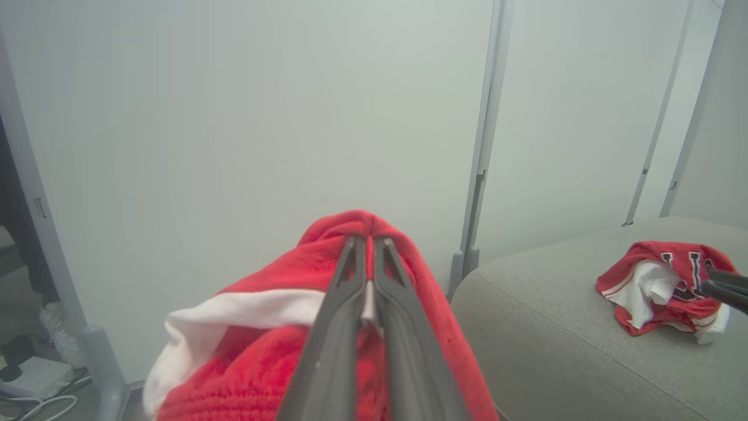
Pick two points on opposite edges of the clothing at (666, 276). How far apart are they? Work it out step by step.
Physical size: about 12.0 cm
Edge pixels: (661, 324), (670, 242)
Apparent size = sqrt((670 - 661)^2 + (324 - 242)^2) = 82 px
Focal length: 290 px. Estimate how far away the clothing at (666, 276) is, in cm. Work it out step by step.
Distance from the camera = focal length * physical size / apparent size = 290 * 12.0 / 82 = 42.4 cm
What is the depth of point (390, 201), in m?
0.771
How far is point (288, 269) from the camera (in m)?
0.097
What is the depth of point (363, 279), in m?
0.081
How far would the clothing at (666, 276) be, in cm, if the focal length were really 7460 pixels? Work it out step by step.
Distance from the camera = focal length * physical size / apparent size = 7460 * 12.0 / 82 = 1091.7 cm
